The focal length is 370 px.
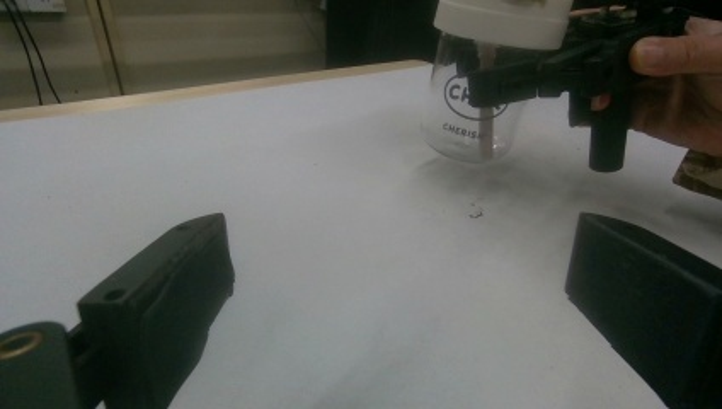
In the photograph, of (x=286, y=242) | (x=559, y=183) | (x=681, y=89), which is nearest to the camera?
(x=286, y=242)

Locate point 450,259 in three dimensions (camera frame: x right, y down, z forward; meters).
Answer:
(0.053, 0.033, 0.220)

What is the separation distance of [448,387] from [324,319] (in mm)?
62

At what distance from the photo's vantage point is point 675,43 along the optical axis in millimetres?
201

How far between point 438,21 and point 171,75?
57.74 inches

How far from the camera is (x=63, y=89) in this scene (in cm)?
116.9

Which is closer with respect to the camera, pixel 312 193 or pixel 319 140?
pixel 312 193

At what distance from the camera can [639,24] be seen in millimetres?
219

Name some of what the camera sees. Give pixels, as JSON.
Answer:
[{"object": "clear glass jar", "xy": [472, 120]}]

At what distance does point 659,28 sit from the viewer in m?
0.22

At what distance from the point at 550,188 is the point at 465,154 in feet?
0.31

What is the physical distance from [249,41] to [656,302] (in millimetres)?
1769

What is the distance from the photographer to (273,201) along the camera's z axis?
25.3 centimetres

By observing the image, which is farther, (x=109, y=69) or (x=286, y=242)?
(x=109, y=69)

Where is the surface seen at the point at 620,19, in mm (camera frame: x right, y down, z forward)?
(159, -114, 225)

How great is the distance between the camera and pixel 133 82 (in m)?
1.33

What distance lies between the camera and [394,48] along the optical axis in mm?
1289

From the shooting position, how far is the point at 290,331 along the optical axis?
168 millimetres
